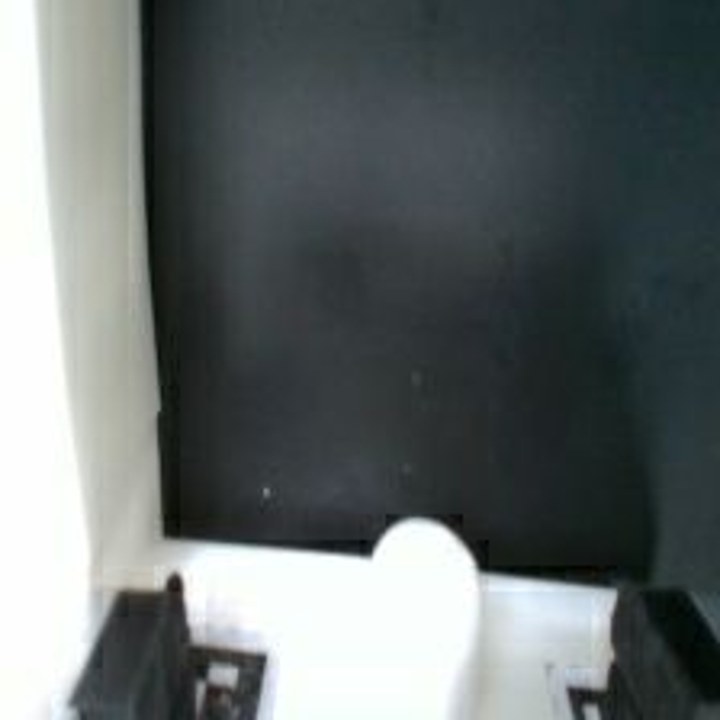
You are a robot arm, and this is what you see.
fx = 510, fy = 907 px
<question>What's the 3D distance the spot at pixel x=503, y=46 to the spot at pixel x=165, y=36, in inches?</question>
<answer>Approximately 2.3 in.</answer>
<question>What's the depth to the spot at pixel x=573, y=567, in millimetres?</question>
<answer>I'd estimate 114 mm.</answer>
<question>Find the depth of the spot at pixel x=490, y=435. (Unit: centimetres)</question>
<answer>Around 10.7 cm.</answer>
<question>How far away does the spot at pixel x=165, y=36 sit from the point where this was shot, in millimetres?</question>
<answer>Depth: 90 mm.</answer>
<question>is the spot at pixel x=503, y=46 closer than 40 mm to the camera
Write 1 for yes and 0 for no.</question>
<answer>0</answer>
